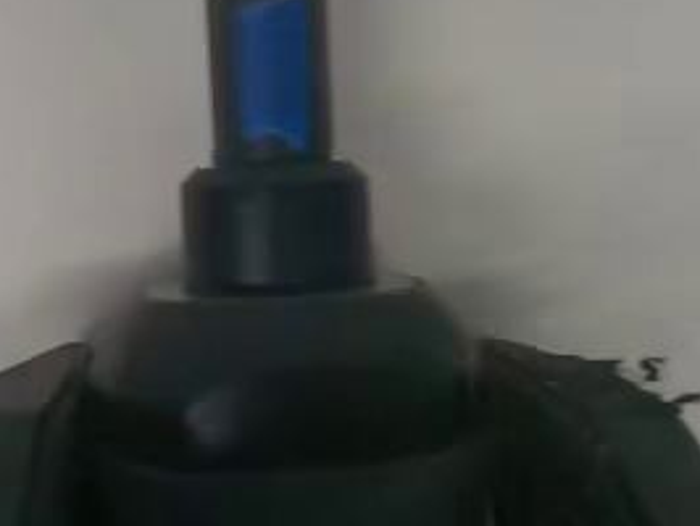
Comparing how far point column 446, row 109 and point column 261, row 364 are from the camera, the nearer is point column 261, row 364.
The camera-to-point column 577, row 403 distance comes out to 82 mm.
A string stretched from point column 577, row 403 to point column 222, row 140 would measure 39 mm.
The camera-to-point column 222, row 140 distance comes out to 95 mm.
